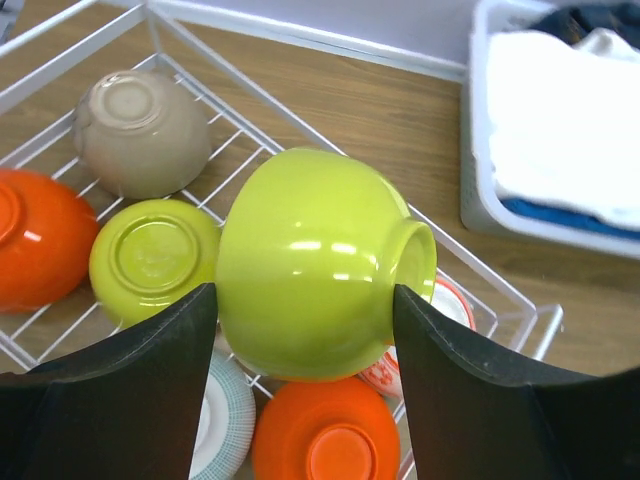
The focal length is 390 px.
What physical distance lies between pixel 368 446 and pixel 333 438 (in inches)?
0.93

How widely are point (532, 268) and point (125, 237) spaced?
0.406 meters

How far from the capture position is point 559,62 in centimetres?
37.3

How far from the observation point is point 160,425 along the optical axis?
93mm

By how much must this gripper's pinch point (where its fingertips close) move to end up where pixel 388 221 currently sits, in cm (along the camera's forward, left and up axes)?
(0.4, -3.2, 2.8)

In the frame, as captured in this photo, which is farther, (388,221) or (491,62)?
(491,62)

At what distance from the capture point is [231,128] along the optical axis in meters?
0.419

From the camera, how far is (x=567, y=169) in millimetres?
333

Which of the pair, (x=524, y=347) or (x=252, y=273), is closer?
(x=252, y=273)

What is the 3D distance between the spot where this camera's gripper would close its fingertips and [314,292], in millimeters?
13

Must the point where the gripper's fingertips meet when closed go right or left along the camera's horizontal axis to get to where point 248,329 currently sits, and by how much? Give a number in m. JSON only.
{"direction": "left", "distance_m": 0.021}

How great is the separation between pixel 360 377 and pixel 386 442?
58 mm

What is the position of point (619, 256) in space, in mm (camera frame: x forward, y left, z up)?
(459, -352, -14)

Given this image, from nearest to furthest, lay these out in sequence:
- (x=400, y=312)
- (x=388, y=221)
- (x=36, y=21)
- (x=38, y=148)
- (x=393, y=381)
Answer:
(x=400, y=312)
(x=388, y=221)
(x=393, y=381)
(x=38, y=148)
(x=36, y=21)

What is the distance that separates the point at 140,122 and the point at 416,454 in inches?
11.54

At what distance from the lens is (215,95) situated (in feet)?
1.305

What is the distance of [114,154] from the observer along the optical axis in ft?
0.987

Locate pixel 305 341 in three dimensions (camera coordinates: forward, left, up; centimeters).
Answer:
(14.0, 0.6, -3.5)

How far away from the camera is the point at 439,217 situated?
431 millimetres

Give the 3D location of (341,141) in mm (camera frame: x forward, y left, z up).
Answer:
(438, -21, 115)

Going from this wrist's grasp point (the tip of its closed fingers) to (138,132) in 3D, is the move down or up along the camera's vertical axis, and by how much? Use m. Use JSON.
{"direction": "up", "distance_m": 0.105}

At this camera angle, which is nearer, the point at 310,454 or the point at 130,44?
the point at 310,454

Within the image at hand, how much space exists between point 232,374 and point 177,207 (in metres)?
0.127

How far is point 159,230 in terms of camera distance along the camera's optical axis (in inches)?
11.02

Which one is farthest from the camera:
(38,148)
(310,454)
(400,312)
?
(38,148)

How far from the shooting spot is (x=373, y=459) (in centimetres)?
25.2

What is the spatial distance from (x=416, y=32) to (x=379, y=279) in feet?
1.436
